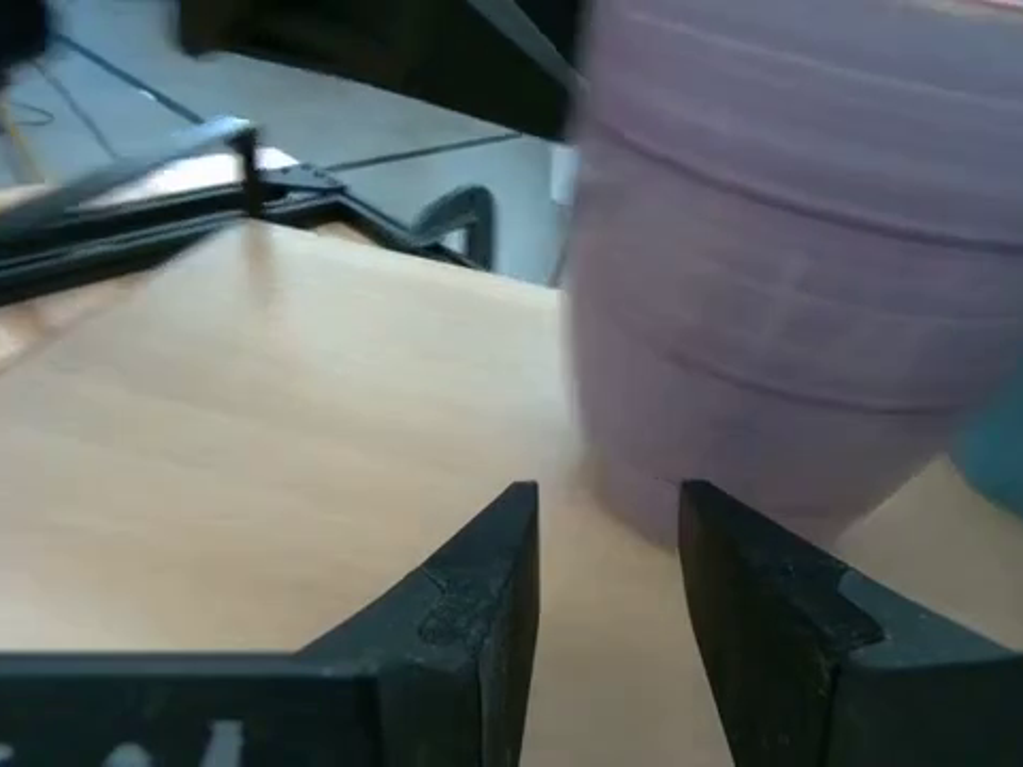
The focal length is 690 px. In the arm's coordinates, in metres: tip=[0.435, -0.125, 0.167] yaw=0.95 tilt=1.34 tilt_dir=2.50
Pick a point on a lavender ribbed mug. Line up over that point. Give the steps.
Lavender ribbed mug: at (870, 162)
Going straight down, the gripper lands at: (592, 632)
Error right in the picture ≈ 0.024 m
Error up in the picture ≈ 0.005 m
Picture right, in the arm's axes = (cos(yaw), sin(yaw)) = (cos(0.95), sin(0.95)) = (0.582, 0.813)
Picture up, in the arm's axes = (-sin(yaw), cos(yaw)) = (-0.813, 0.582)
Move = error right * picture right + error up * picture up = 0.024 * (0.582, 0.813) + 0.005 * (-0.813, 0.582) = (0.010, 0.022) m
Target = tip + move = (0.435, -0.125) + (0.010, 0.022) = (0.445, -0.103) m
Length of the move = sqrt(0.010^2 + 0.022^2) = 0.024 m
Lined up already (within 0.02 m)? 0.024 >= 0.02, so no
